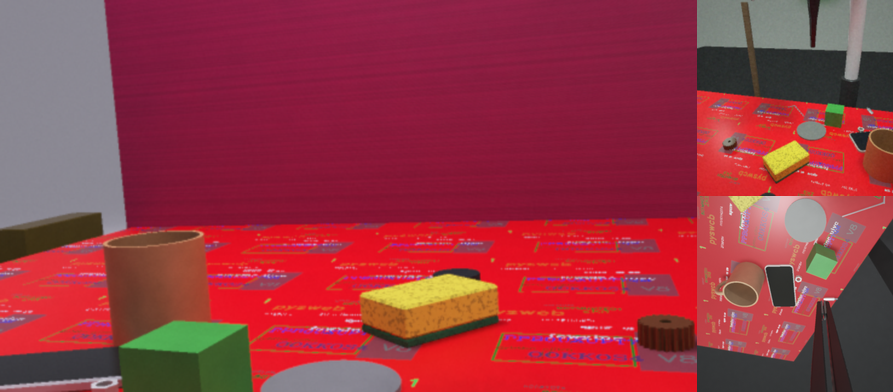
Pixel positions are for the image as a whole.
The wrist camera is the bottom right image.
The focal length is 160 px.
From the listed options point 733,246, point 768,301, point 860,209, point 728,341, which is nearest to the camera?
point 860,209

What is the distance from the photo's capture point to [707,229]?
14.17 inches

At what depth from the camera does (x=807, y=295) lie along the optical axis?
1.558ft

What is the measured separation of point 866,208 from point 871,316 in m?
1.473

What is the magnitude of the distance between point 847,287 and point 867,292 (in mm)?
194

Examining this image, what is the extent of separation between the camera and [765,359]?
2272 mm

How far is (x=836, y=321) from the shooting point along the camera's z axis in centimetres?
164.9

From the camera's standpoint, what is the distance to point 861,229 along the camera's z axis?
339 millimetres

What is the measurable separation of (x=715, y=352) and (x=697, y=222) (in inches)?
87.31

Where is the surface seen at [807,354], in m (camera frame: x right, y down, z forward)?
(0.169, 0.810, 2.135)

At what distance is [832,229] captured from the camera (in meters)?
0.342

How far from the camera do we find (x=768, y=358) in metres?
2.260

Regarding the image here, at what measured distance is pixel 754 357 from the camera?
2.248 m

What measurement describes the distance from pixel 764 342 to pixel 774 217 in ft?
1.595

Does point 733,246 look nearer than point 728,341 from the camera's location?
Yes

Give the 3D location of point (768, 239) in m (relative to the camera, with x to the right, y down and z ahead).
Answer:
(-0.059, -0.123, 0.367)
